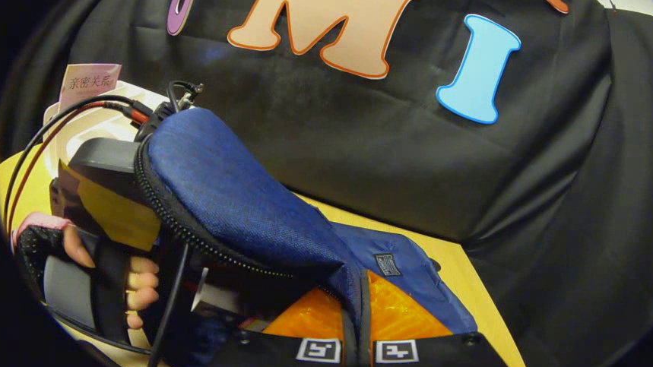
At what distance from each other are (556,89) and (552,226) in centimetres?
46.7

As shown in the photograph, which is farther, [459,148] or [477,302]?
[459,148]

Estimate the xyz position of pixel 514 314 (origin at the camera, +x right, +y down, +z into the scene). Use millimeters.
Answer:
(607, 530, 521)

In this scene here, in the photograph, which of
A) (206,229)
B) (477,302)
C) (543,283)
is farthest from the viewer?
(543,283)

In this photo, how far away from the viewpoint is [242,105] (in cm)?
51.4

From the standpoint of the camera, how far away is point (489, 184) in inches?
20.14

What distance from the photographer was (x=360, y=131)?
1.654 feet

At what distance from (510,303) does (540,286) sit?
0.140 meters

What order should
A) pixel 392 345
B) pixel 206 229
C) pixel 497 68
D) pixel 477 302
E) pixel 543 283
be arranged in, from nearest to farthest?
pixel 392 345
pixel 206 229
pixel 477 302
pixel 497 68
pixel 543 283

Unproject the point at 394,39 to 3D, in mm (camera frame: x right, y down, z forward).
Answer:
(129, -335, 403)

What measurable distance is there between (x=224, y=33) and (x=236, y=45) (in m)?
0.064

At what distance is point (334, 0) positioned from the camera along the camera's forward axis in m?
0.353

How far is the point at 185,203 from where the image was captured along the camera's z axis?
9.3cm

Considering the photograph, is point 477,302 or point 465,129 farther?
point 465,129

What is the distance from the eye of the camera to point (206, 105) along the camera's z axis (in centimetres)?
53.1

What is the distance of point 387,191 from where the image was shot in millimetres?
559

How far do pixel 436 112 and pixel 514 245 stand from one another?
1.724ft

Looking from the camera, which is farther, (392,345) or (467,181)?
(467,181)

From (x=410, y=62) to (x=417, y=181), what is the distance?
1.005ft

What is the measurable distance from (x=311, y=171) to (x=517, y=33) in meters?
0.666

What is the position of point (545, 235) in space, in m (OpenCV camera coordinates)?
(0.667, 0.204, 0.509)

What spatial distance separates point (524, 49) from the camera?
1.174 feet

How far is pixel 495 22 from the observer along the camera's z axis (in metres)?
0.346
